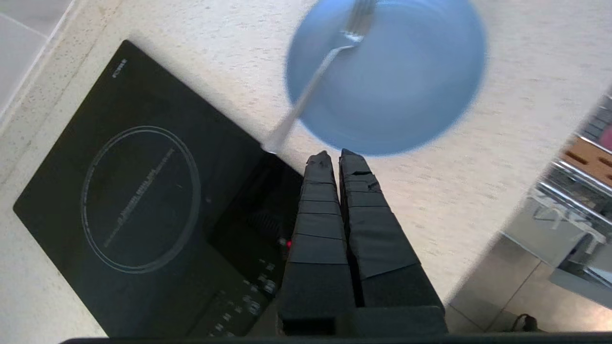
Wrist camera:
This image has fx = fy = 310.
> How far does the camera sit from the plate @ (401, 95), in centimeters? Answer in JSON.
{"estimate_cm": 32.0}
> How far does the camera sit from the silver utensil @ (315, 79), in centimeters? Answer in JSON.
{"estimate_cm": 35.2}
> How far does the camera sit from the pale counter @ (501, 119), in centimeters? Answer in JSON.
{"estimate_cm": 29.8}
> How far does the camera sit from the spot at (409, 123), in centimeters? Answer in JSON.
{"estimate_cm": 30.9}
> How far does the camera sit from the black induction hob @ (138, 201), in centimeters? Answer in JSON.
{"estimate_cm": 41.0}
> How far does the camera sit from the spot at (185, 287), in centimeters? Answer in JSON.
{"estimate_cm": 36.8}
